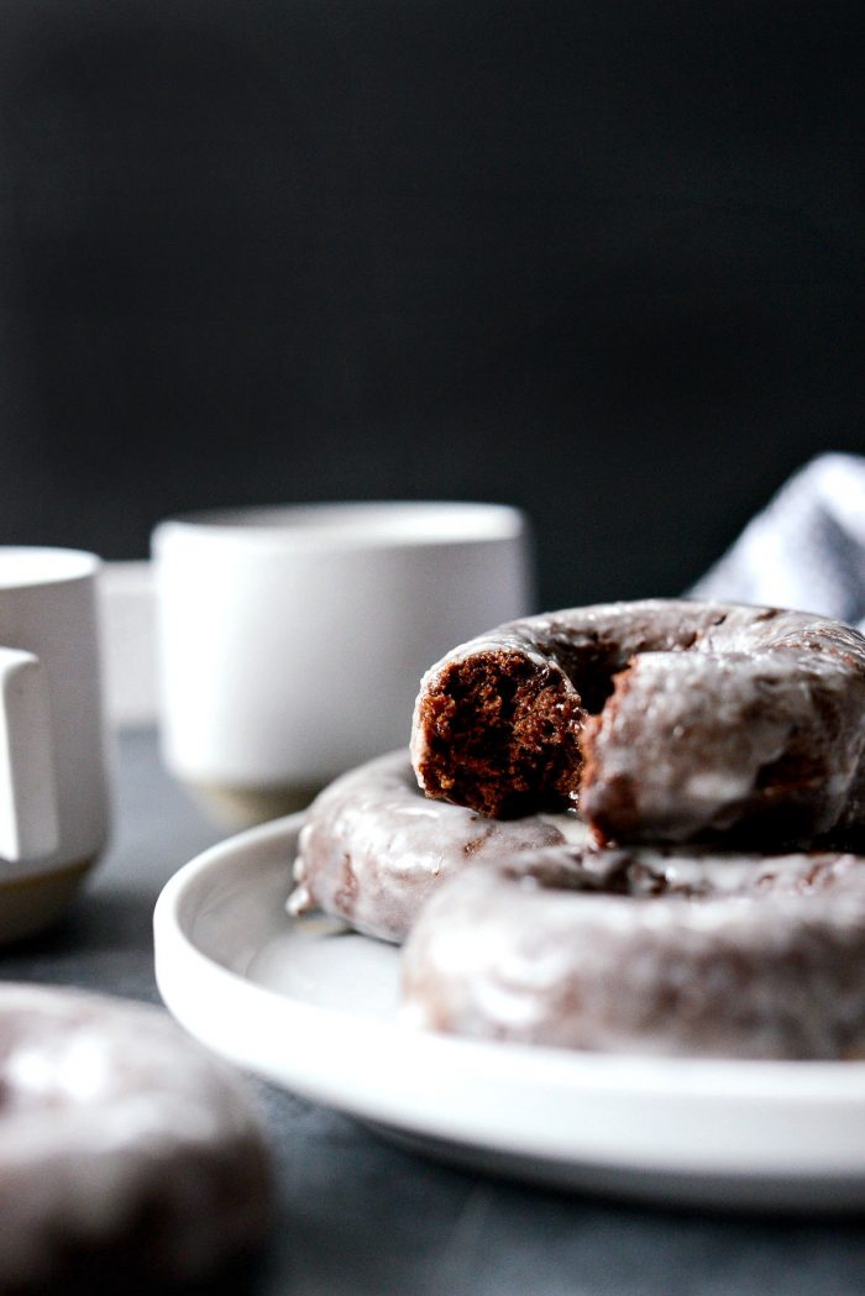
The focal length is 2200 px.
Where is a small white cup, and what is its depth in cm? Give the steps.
Pixel: (314, 635)
Edge pixels: (161, 732), (517, 510)
Size in the image = √((517 − 161)² + (732 − 510)²) = 420 px
Actual size ≈ 10.0 cm
Distance = focal length × actual size ÷ size in the image = 2200 × 10.0 ÷ 420 = 52.4 cm
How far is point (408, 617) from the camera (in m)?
0.522
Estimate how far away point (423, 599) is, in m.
0.523
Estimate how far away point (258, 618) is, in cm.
52.4
